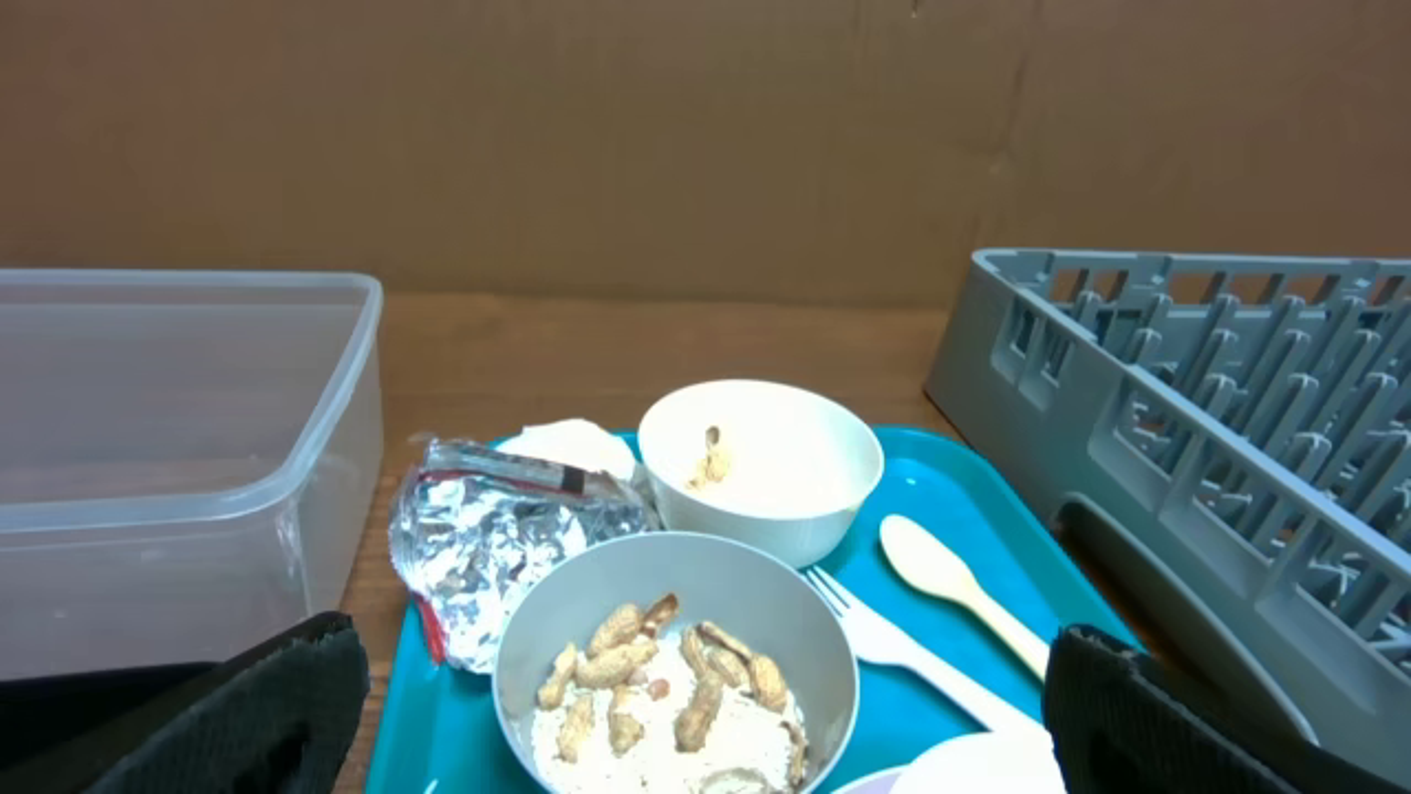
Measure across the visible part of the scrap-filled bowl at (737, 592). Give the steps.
Real size ≈ 12.0 cm
Edge pixels: (496, 664), (854, 660)
Apparent size = √((854 - 496)² + (664 - 660)²) = 358 px
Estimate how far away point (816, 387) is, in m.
0.511
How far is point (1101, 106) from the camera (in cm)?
58.2
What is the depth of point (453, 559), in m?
0.287
